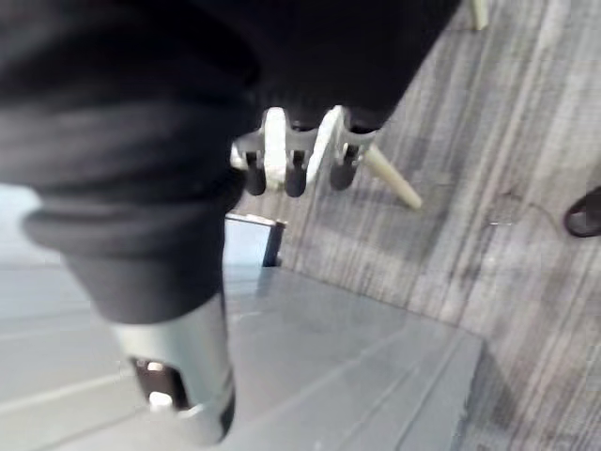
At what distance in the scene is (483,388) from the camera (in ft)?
1.665

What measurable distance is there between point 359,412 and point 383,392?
0.167 ft

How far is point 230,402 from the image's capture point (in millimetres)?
86

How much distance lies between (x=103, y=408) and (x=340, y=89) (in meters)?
0.281

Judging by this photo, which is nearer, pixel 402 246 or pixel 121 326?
pixel 121 326

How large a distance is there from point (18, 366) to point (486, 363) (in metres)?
0.658

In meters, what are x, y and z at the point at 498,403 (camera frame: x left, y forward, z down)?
(-0.363, 0.492, 0.295)

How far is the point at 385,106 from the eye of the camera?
0.274 ft

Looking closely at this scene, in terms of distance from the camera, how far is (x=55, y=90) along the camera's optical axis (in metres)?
0.039

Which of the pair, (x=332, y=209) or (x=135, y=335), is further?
(x=332, y=209)

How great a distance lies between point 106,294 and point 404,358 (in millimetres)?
412

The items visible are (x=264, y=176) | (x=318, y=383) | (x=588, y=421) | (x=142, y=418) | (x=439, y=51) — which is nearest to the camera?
(x=264, y=176)

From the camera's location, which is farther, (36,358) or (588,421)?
(588,421)

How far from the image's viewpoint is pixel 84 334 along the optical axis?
310mm

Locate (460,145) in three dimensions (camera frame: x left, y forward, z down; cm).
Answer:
(-32.0, 53.7, -17.3)

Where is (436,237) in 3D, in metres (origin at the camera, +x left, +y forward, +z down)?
(-0.286, 0.562, 0.002)

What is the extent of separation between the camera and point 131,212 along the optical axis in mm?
49

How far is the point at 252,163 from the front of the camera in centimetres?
14.9

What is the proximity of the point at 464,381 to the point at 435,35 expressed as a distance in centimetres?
41.6

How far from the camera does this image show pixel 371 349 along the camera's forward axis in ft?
1.293

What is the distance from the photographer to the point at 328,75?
0.069m

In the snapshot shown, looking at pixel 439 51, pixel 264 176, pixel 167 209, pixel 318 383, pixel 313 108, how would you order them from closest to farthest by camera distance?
pixel 167 209 < pixel 313 108 < pixel 264 176 < pixel 318 383 < pixel 439 51

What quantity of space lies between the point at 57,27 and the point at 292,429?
0.912ft
